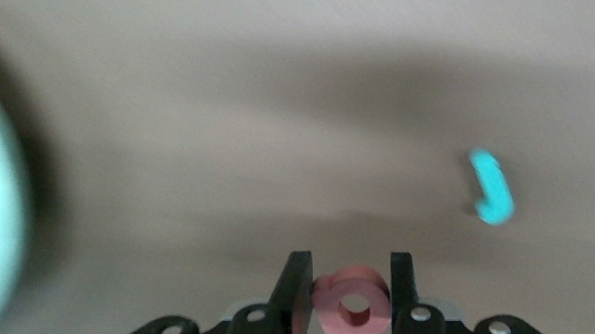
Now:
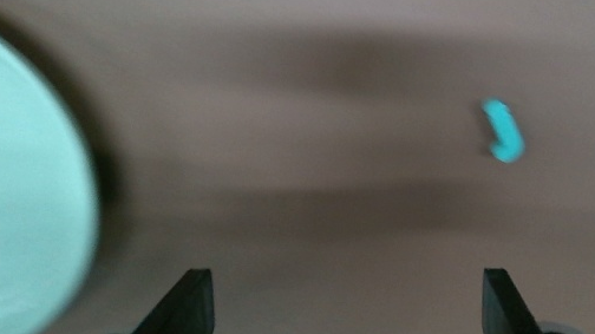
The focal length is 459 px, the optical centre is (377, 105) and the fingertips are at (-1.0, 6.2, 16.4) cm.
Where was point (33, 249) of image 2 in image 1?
out of view
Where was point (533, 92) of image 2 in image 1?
[529, 147]
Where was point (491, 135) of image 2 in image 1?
[477, 191]
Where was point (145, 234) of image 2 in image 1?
[79, 254]
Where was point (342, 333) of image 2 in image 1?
out of view
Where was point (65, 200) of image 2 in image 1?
out of view
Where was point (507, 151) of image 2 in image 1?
[493, 212]
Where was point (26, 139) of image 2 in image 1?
out of view
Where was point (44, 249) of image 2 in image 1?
out of view
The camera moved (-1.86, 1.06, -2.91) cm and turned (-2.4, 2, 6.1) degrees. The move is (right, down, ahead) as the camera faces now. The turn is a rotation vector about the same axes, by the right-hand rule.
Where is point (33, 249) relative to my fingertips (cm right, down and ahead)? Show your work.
Match in image 1: out of view, so can't triangulate
Estimated depth ≈ 23.3 cm
Right of the camera ≈ -17.7 cm
Down from the camera ≈ 7.4 cm
Offset = (right, down, depth) - fingertips = (-17.7, 7.4, 23.3) - (-1.0, 6.2, 16.4) = (-16.7, 1.2, 6.9) cm
Between the fingers? no
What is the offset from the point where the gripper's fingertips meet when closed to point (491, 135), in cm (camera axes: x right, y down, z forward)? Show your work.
Match in image 1: (477, 191)
Lens distortion: small
Without the rotation = (477, 191) rotated by (2.4, -2, -6.1) degrees = (467, 161)
Shift in y = 161 - 135 = 26 px
Pixels from centre = 161 - 105 = 56 px
Depth = (focal length * move down - pixels from centre * move ahead) / shift = (459 * 1.06 - 56 * (-2.91)) / 26 = (486.54 - (-162.96)) / 26 = 649.5 / 26 = 25.0 cm
Right of the camera = (x - centre x) * depth / focal length = (491 - 377) * 25.0 / 459 = 6.2 cm
Down from the camera = (y - centre y) * depth / focal length = (135 - 105) * 25.0 / 459 = 1.6 cm
Offset = (right, down, depth) - fingertips = (6.2, 1.6, 25.0) - (-1.0, 6.2, 16.4) = (7.2, -4.6, 8.6) cm
Between the fingers? no
